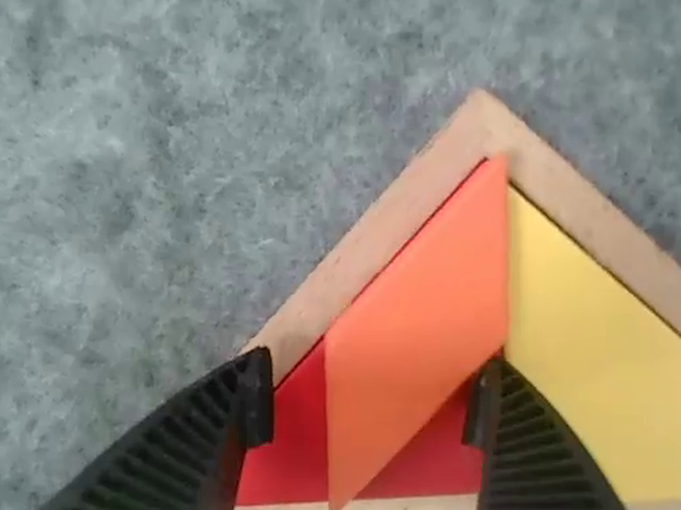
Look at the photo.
- the spot at (484, 475)/the tray at (390, 229) closer to camera: the spot at (484, 475)
- camera depth of the spot at (194, 198): 5.0 inches
- the spot at (565, 128) z-depth: 5.1 inches
- camera range to the spot at (569, 115): 5.1 inches
